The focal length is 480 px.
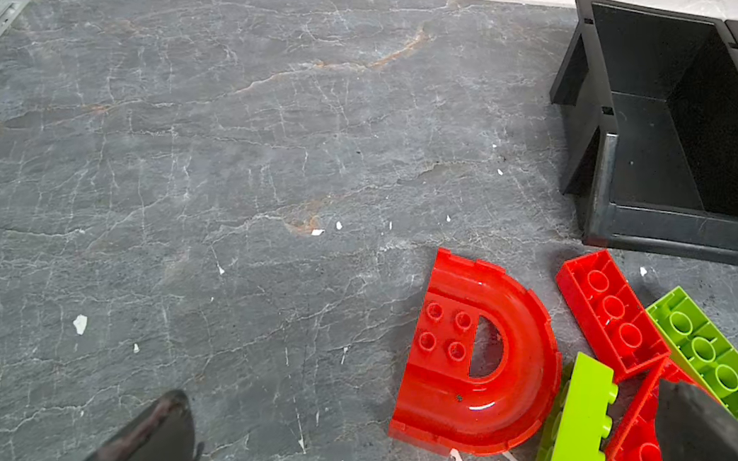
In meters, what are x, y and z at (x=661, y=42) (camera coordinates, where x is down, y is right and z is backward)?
(-0.139, 0.235, -0.337)

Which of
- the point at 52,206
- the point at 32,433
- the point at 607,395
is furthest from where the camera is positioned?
the point at 52,206

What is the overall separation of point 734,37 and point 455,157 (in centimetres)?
22.7

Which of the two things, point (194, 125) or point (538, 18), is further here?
point (538, 18)

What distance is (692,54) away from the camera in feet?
1.108

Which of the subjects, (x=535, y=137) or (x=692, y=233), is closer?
(x=692, y=233)

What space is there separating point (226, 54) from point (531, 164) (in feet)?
0.866

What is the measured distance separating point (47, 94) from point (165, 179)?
0.411ft

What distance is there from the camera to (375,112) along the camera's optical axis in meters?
0.371

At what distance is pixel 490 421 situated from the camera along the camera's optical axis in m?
0.247

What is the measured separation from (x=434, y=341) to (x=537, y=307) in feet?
0.211

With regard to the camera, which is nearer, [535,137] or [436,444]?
[436,444]

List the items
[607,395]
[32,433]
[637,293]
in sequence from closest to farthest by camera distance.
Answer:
[607,395], [32,433], [637,293]

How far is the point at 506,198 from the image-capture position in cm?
33.0

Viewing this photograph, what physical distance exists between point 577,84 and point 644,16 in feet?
0.243

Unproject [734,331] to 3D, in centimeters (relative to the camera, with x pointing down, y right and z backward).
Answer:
(6.0, 22.9, -28.1)

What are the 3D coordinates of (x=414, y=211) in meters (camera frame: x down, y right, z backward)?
(-0.014, 0.033, -0.324)

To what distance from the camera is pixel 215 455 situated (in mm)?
253

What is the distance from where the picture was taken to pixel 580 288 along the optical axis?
0.276 metres

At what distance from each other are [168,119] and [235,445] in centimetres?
22.0

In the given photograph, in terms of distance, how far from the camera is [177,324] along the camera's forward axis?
286 mm

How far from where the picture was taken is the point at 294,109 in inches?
14.58

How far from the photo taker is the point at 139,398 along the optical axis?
0.874 ft
